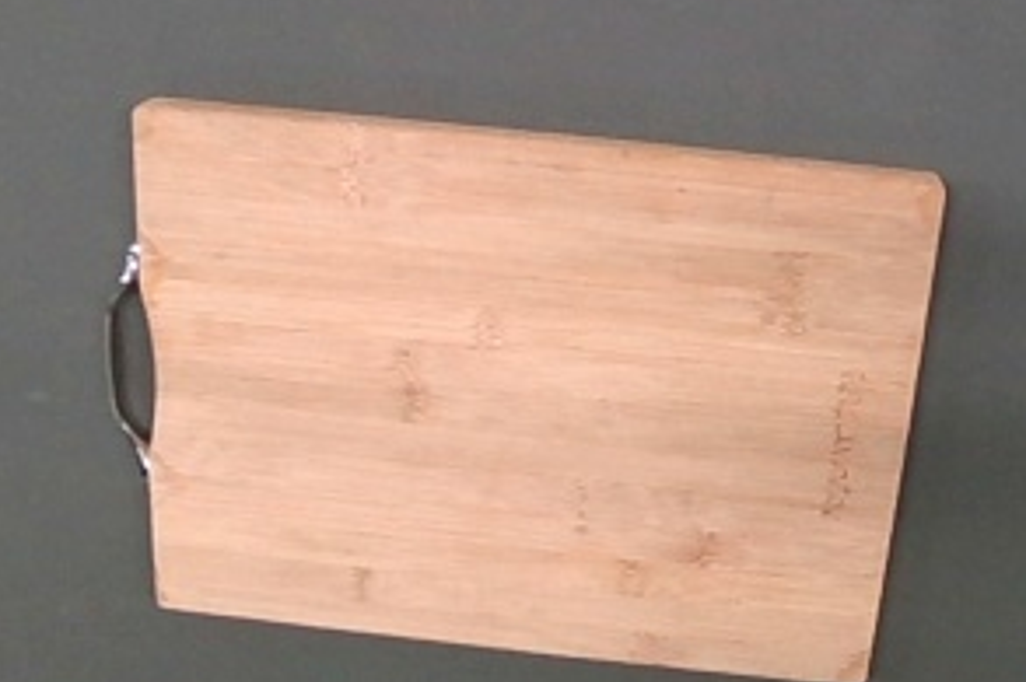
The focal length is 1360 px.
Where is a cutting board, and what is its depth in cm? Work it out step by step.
Location: (541, 393)
Endpoints: (156, 355), (905, 431)
Size in the image = sqrt((905 - 156)**2 + (431 - 355)**2) = 753 px
Real size ~ 32.6 cm
Depth = focal length * real size / size in the image = 1360 * 32.6 / 753 = 58.9 cm
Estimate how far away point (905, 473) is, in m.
0.597
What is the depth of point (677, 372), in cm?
57.6
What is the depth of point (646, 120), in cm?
55.5
